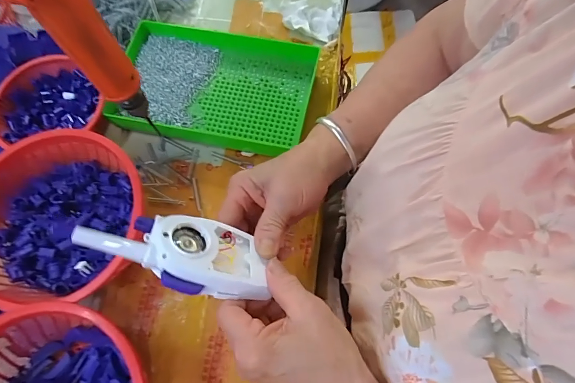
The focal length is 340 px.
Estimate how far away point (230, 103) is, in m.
0.413
